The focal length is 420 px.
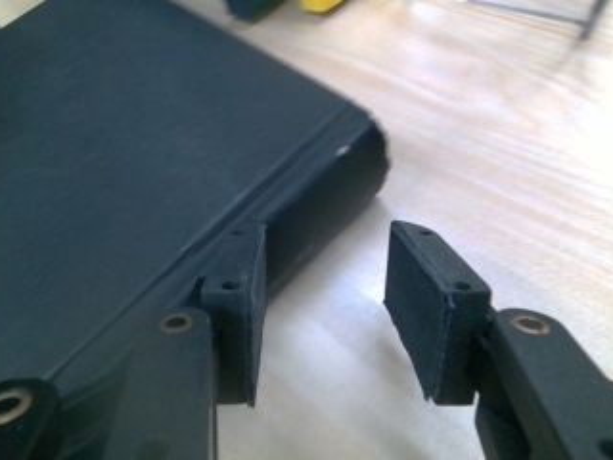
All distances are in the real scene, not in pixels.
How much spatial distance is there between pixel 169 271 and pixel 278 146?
1.48 inches

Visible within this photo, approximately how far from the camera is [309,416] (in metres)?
0.118

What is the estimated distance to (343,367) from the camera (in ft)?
0.407

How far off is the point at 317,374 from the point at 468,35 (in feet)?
0.515

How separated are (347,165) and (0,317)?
8.2 centimetres

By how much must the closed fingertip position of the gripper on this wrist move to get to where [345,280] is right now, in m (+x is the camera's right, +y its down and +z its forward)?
(0.008, 0.010, 0.024)

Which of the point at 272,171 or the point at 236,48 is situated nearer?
the point at 272,171

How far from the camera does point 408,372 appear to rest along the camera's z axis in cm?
12.2

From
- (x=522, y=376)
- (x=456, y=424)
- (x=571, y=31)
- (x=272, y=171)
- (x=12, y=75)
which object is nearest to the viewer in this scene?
(x=522, y=376)

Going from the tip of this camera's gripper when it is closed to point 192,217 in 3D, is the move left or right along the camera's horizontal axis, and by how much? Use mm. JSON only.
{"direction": "left", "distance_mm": 29}

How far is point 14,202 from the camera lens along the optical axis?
0.332ft

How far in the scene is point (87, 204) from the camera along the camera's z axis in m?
0.097

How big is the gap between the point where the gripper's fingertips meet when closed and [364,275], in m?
0.030

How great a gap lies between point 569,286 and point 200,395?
122 mm

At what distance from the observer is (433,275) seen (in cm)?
7.8

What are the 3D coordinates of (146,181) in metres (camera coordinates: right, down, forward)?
(-0.038, -0.012, 0.098)

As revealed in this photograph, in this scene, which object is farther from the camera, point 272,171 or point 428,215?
point 428,215

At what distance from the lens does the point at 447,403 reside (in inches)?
3.11

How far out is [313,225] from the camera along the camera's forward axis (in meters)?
0.100

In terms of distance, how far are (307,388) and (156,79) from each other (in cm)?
10.5

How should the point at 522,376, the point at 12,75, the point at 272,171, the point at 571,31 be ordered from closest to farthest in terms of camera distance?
the point at 522,376, the point at 272,171, the point at 12,75, the point at 571,31

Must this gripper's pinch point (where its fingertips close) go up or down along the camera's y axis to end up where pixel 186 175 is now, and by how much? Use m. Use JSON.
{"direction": "up", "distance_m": 0.019}

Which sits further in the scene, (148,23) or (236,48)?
(148,23)

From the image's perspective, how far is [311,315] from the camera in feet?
0.434

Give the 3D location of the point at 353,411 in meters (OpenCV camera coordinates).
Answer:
(0.013, 0.051, 0.118)

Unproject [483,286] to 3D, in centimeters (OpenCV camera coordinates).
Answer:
(3.1, 1.0, 7.4)
